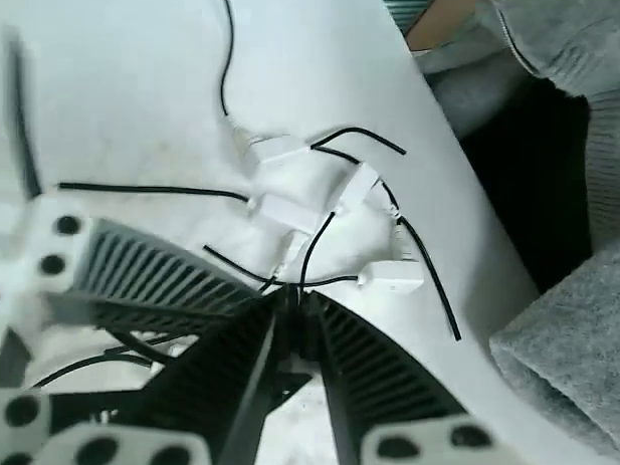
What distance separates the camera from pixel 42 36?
325 millimetres

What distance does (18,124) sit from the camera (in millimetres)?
301

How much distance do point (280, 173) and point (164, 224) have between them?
10.1 cm

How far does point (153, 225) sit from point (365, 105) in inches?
8.80

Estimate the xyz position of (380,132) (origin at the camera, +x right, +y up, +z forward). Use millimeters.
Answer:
(66, 94, 421)

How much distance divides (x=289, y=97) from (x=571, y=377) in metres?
0.308

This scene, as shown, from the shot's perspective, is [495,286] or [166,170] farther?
[495,286]

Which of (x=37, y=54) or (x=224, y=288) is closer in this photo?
(x=224, y=288)

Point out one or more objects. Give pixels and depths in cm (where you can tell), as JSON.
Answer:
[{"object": "black cord", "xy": [312, 245]}, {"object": "table", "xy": [123, 84], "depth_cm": 33.7}]

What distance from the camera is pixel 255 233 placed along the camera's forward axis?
34.5 cm

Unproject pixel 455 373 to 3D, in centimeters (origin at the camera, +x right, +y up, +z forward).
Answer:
(12.3, -11.9, 38.1)

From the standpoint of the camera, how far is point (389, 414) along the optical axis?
8.4 cm

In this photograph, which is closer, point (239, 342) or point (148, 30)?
point (239, 342)

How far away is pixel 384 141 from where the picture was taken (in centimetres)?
41.4

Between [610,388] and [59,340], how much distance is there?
0.357 metres

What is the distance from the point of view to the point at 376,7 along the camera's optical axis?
0.464 metres

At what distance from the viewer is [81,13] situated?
0.342m

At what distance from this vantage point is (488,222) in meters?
0.443
